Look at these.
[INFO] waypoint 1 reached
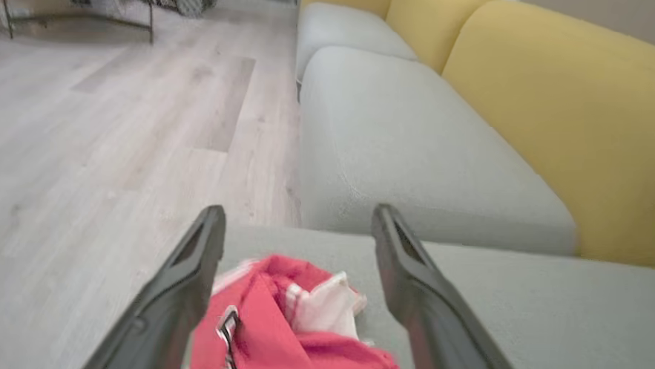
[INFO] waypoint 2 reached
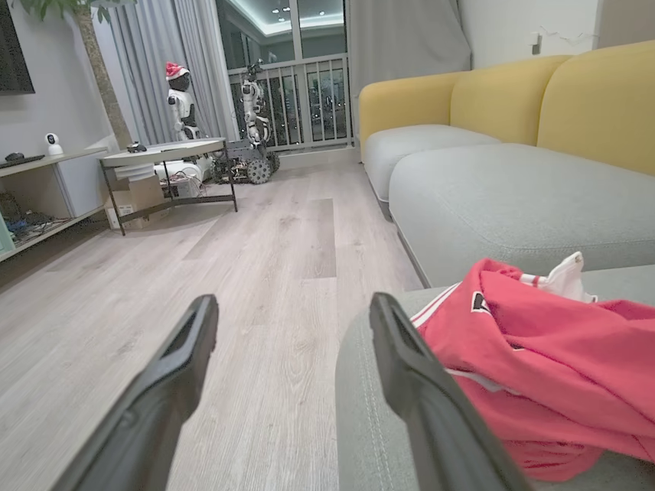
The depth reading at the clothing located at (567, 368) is 27.1 cm.
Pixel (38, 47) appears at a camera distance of 229.0 cm.
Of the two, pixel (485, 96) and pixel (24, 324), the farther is pixel (485, 96).
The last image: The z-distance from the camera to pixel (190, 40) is 342.7 cm.
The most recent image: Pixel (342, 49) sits 380.5 cm from the camera.
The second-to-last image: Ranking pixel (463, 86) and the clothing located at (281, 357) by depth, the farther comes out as pixel (463, 86).
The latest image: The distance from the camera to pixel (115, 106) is 270.5 cm.
